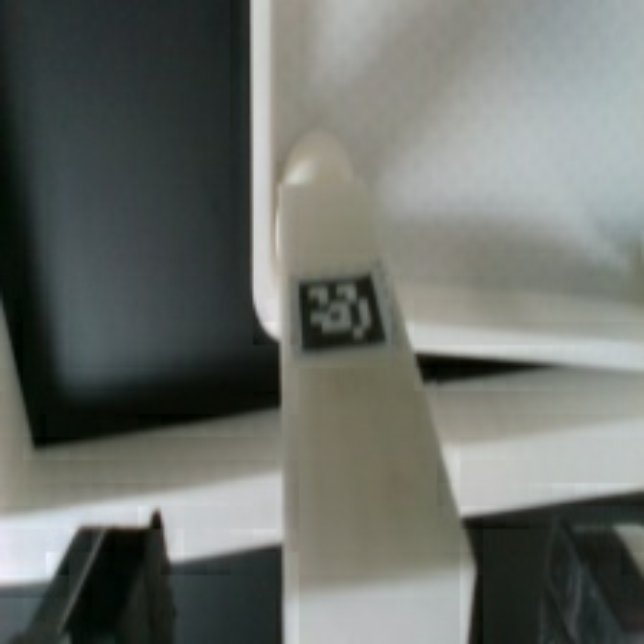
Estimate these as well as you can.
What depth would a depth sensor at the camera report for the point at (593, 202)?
Approximately 202 mm.

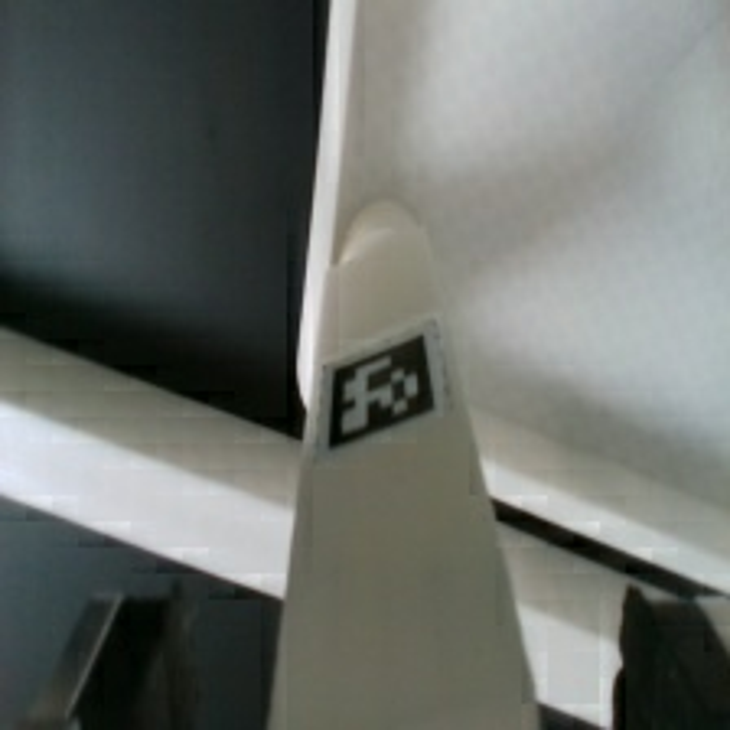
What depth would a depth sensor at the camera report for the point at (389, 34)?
Approximately 167 mm.

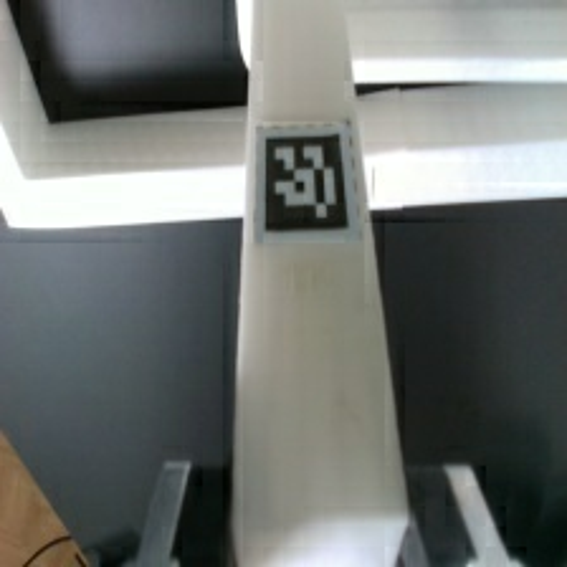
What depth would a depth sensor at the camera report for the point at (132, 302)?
Approximately 303 mm.

